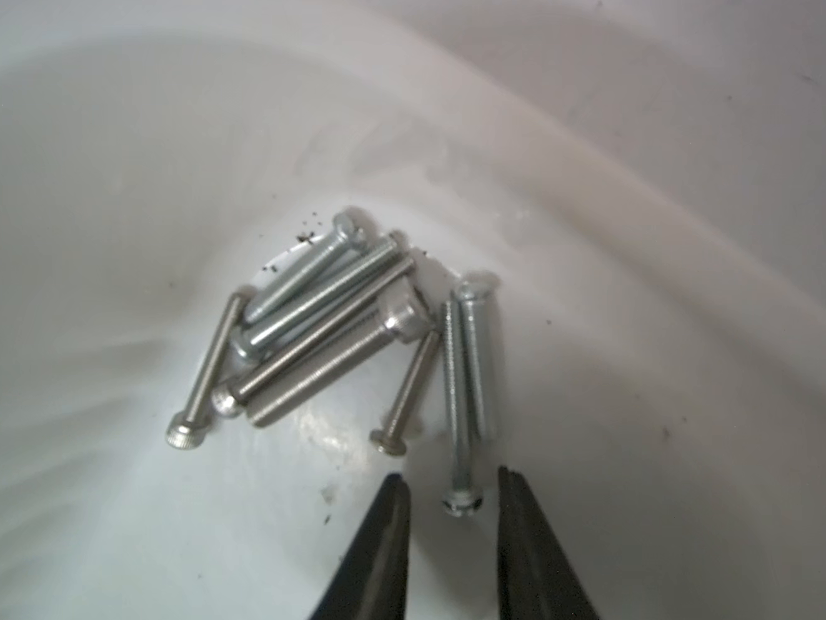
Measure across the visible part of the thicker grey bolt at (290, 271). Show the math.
Physical size ~ 3.0 cm
Edges: (252, 298), (358, 226)
Apparent size = sqrt((358 - 252)**2 + (298 - 226)**2) = 128 px
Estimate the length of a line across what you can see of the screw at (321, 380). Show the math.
Physical size ~ 4.7 cm
Edges: (267, 425), (420, 299)
Apparent size = sqrt((420 - 267)**2 + (425 - 299)**2) = 198 px
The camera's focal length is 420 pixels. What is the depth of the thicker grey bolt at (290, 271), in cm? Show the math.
Depth = focal length * physical size / apparent size = 420 * 3.0 / 128 = 9.8 cm
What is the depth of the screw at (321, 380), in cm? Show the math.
Depth = focal length * physical size / apparent size = 420 * 4.7 / 198 = 10.0 cm
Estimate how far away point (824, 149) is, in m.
0.09
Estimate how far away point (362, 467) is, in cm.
10.0
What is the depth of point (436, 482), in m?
0.10
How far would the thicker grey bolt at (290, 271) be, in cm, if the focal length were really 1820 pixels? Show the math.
Depth = focal length * physical size / apparent size = 1820 * 3.0 / 128 = 42.7 cm
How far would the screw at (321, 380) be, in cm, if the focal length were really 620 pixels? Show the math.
Depth = focal length * physical size / apparent size = 620 * 4.7 / 198 = 14.7 cm
